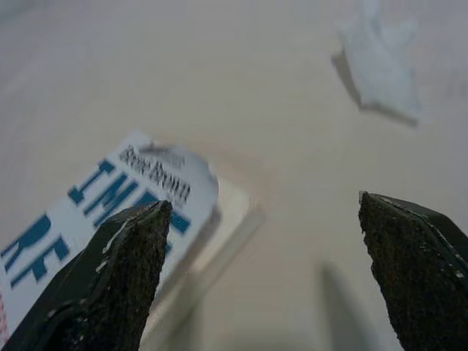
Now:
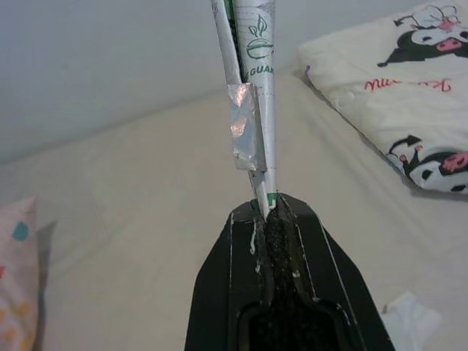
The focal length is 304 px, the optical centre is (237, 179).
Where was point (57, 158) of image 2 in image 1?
out of view
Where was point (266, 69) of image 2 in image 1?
moved
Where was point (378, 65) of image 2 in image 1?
out of view
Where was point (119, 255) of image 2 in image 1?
[35, 87]
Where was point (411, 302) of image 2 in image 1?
[391, 18]
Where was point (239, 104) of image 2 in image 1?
out of view
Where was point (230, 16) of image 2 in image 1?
moved
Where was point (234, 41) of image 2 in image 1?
moved
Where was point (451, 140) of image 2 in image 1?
out of view
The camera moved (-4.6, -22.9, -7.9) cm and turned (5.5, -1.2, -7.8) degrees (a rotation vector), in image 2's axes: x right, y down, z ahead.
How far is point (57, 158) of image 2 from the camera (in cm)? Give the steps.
Same point in image 1: out of view, so can't triangulate
Estimated depth ≈ 79.0 cm
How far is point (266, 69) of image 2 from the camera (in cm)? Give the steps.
Same point in image 1: it moved, so can't triangulate
Estimated depth ≈ 10.8 cm
